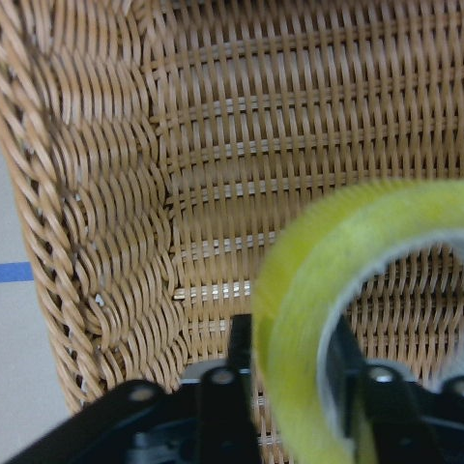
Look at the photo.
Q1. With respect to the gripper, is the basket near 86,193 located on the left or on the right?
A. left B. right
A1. A

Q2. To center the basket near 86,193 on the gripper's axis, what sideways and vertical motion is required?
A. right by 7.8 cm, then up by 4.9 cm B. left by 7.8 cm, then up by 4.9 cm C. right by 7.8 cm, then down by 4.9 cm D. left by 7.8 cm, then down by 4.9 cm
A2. B

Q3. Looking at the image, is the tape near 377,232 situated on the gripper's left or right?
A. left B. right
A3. B

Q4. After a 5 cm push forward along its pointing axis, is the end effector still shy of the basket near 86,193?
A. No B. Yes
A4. A

